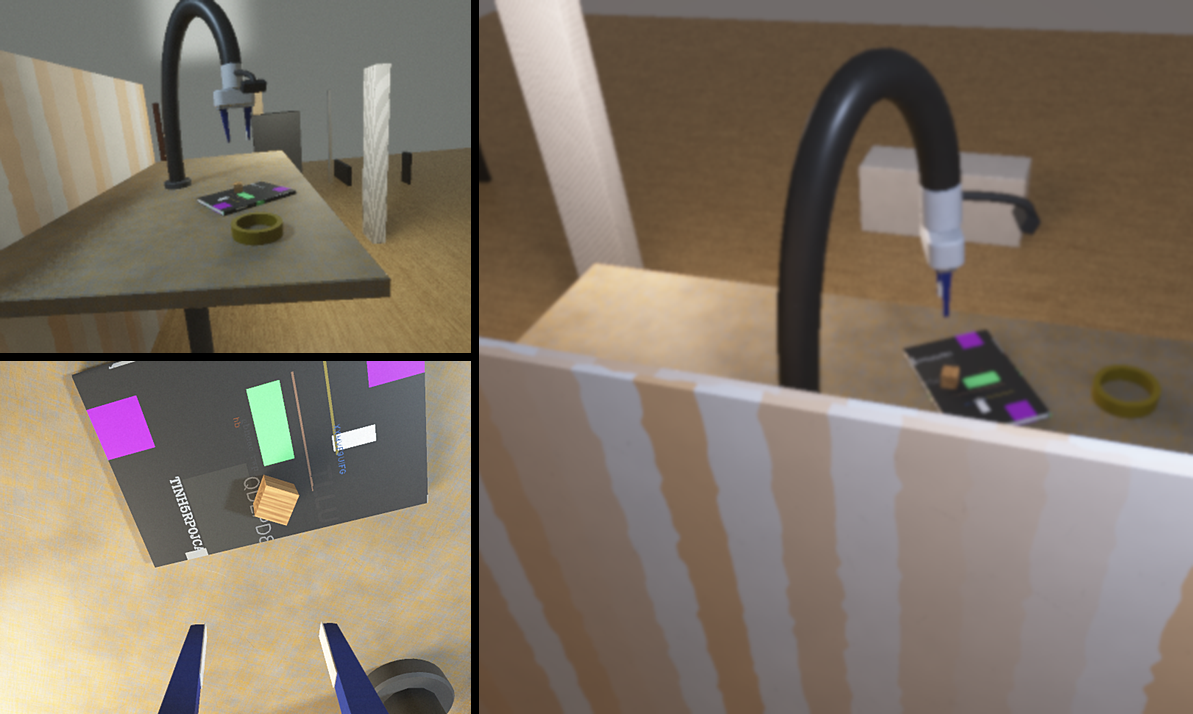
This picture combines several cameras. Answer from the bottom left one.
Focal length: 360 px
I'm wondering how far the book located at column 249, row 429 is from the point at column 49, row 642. ~10.8 in
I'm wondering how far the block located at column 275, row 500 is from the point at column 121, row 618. ~7.4 in
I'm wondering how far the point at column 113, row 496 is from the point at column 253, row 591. ~5.6 in
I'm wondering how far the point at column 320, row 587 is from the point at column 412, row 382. ~6.8 in
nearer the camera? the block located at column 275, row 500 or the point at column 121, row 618 The block located at column 275, row 500 is nearer.
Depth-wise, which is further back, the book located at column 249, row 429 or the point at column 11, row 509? Looks like the point at column 11, row 509.
